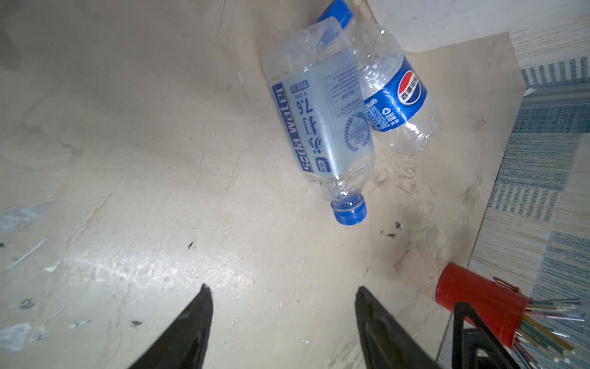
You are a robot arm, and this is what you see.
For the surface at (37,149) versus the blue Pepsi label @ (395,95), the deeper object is the blue Pepsi label @ (395,95).
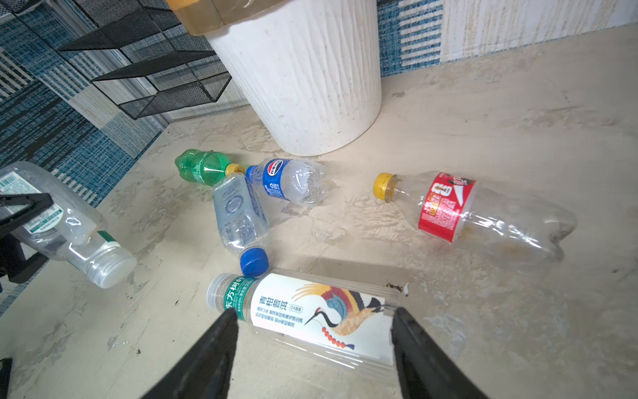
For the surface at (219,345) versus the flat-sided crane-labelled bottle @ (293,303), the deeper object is the flat-sided crane-labelled bottle @ (293,303).
